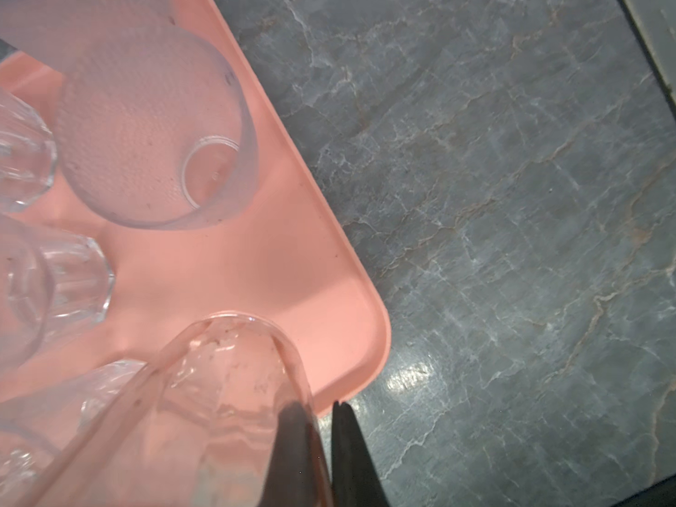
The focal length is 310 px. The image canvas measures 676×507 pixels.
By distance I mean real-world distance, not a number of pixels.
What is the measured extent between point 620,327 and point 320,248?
0.640ft

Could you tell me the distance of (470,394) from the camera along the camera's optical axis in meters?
0.20

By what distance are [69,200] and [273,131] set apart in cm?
13.6

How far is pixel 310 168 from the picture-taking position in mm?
197

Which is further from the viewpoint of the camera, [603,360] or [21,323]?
[603,360]

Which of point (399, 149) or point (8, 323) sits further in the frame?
point (399, 149)

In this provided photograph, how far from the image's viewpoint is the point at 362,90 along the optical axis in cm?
19.9

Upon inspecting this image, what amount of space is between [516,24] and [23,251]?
11.86 inches

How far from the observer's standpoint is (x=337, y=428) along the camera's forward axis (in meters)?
0.08

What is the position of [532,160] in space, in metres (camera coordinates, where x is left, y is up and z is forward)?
(-0.124, 0.056, 0.206)

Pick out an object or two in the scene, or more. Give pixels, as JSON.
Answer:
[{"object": "clear glass", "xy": [220, 389]}]

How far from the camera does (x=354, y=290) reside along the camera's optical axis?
0.20 metres

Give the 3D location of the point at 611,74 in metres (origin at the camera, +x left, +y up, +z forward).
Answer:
(-0.176, 0.109, 0.210)

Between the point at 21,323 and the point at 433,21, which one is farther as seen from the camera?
the point at 433,21

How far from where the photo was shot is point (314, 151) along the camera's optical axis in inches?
7.75

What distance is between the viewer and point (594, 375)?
0.683 feet

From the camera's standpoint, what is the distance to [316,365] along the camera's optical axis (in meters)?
0.19

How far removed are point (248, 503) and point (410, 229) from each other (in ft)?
0.51
